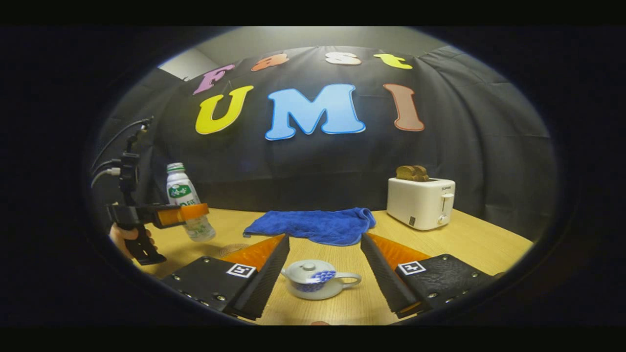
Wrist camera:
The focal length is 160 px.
The depth of pixel <278, 115> minus the depth of pixel <298, 236> comes out to 15 cm.
The depth of pixel <255, 124> minus the depth of pixel <399, 198> comes out to 16 cm.
A string stretched from pixel <388, 228> to pixel <399, 198> would measure 11 cm.
From where the picture was taken, pixel <388, 228> is about 42 cm away.
